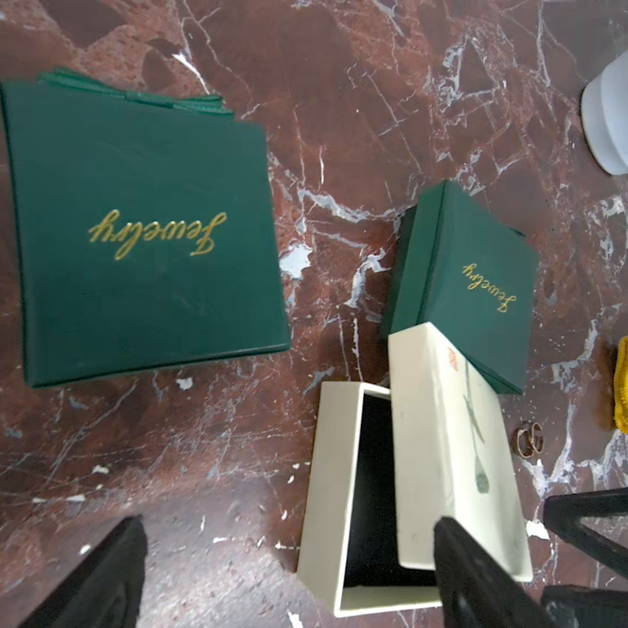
### Is the claw currently positioned right of the lid located at (455, 473)?
No

### Does moving the gripper forward 0.91 inches result in the fingertips passing the lid located at (455, 473)?
No

### Could the fingertips reach the cream lotus-printed cardboard box located at (411, 445) only by traveling more than 2 inches in a straight line?
Yes

